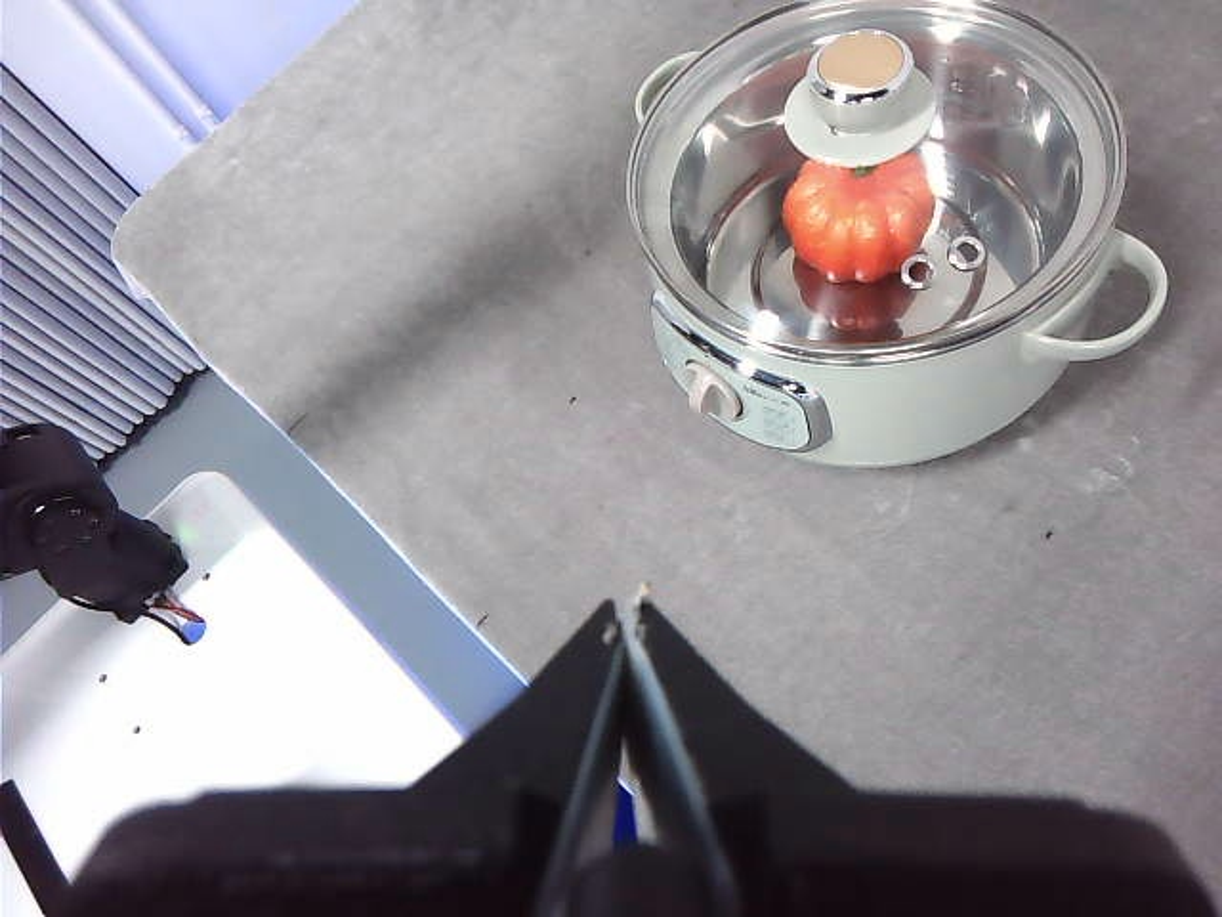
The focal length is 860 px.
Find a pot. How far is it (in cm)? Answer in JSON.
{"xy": [860, 409], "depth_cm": 42.6}
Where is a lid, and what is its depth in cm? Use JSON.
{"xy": [993, 115], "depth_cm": 46.9}
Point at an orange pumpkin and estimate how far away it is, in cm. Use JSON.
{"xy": [860, 214], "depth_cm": 45.9}
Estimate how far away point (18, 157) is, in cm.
120.0
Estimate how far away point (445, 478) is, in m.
0.580
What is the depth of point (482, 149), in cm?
70.4
